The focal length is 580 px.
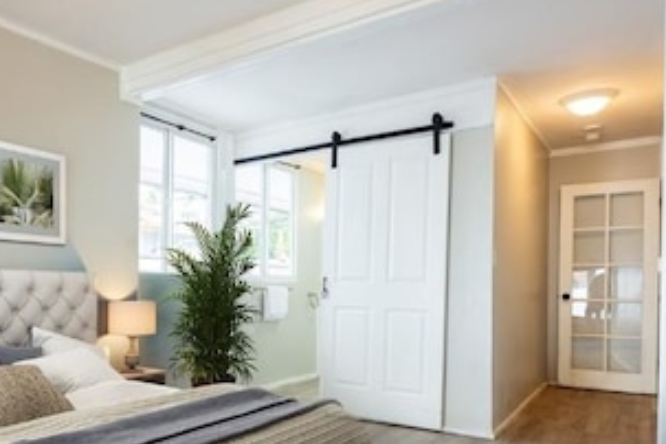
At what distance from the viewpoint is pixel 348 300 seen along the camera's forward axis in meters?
5.11

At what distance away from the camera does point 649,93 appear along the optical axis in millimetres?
5306

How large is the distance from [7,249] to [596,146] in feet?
20.1

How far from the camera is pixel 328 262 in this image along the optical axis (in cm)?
523

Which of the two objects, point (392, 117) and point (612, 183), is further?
point (612, 183)

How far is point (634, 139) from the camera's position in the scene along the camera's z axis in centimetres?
689

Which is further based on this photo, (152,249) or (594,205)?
(594,205)

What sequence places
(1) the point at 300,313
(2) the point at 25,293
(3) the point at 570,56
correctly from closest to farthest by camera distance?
(2) the point at 25,293 < (3) the point at 570,56 < (1) the point at 300,313

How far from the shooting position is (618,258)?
6.92 metres

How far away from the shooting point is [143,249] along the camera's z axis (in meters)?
4.63

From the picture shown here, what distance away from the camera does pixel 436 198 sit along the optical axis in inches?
190

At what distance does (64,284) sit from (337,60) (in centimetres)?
237

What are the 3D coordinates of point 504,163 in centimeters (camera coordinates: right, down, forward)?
(126, -41, 504)

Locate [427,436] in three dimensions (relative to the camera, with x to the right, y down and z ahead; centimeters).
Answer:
(69, 164, 448)

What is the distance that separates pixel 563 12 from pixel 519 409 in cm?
342

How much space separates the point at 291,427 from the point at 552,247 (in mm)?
5511

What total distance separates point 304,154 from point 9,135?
2783 millimetres

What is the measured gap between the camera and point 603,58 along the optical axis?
14.6ft

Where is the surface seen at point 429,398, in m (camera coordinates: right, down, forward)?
(0.72, 1.41, 4.68)

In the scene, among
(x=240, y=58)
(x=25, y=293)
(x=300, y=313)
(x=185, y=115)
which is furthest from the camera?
(x=300, y=313)

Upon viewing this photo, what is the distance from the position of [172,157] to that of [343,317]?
2.08m

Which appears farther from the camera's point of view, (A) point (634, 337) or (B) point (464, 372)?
(A) point (634, 337)

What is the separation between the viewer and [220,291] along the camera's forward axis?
427cm
